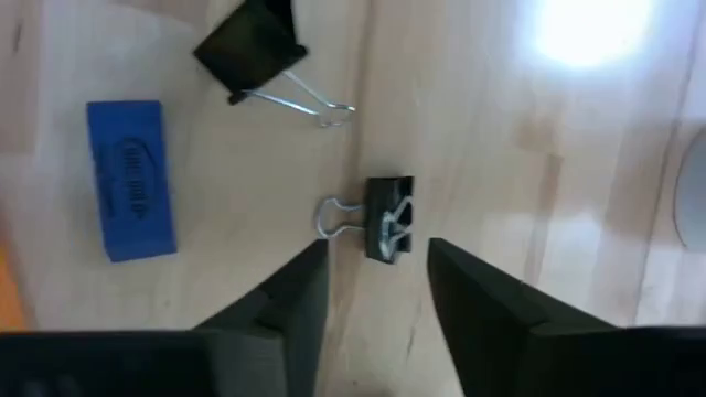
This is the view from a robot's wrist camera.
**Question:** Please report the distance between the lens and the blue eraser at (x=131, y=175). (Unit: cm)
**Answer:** Around 11.1 cm

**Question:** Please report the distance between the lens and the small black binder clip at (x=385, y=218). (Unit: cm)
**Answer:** Around 14.2 cm

